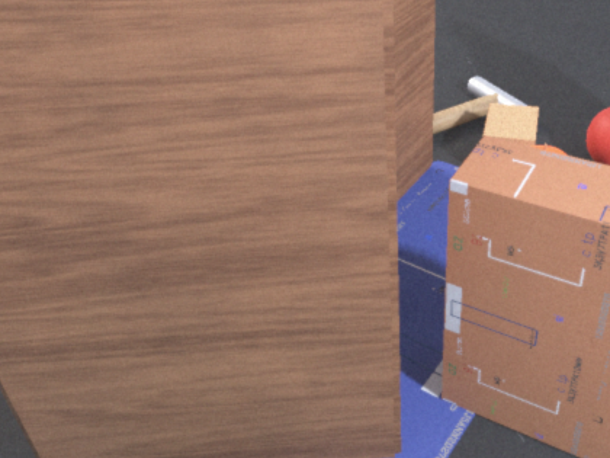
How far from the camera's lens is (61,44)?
0.321 m

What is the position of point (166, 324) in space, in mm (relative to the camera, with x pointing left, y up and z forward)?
(83, -57, 437)

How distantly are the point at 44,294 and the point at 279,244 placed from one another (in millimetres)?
140

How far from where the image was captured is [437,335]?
0.615 meters

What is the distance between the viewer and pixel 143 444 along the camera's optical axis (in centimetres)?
51.2

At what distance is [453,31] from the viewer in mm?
1122

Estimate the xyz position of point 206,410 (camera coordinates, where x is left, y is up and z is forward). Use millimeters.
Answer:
(65, -122, 490)

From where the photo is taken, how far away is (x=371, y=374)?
46.8 centimetres

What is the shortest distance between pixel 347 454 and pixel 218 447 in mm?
94

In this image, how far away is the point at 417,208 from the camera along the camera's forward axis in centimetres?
75.6

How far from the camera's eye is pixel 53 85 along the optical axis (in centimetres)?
33.5

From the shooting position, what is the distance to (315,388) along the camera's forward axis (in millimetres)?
477

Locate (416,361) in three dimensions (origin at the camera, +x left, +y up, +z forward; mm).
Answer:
(-96, -113, 595)

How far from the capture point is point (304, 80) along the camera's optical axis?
0.331 metres
